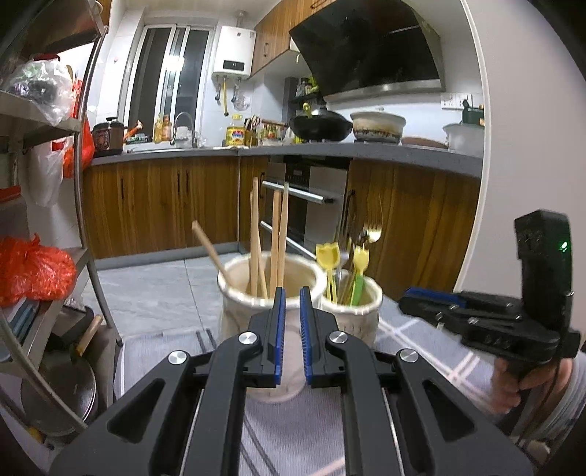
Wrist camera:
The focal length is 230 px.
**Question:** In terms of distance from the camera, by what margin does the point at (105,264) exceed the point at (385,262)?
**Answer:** 0.63 m

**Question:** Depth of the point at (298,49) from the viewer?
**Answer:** 1.13 m

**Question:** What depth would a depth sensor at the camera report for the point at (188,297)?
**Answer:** 1.14 m

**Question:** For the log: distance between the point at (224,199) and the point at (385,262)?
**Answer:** 1.27 m

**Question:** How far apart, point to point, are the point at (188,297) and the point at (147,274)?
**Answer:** 0.43 m

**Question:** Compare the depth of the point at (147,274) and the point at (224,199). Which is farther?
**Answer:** the point at (224,199)

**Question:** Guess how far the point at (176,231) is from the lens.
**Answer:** 1.44 m

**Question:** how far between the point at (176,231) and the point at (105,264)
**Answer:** 0.62 m

